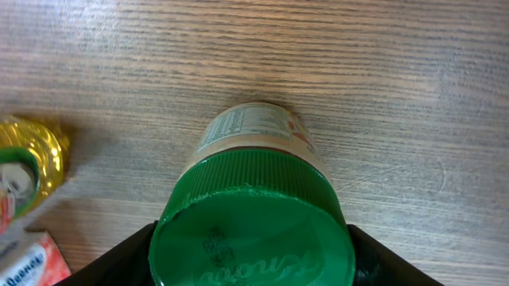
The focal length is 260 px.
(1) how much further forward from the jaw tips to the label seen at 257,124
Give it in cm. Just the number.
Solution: 3.1
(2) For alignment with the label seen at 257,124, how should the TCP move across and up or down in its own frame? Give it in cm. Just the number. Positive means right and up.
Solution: 0.2, 3.3
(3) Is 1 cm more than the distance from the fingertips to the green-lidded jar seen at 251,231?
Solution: No.
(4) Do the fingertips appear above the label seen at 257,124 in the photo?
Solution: No.
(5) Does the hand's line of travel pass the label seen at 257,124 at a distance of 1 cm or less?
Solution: No.
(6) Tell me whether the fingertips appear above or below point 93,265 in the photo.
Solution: Above.
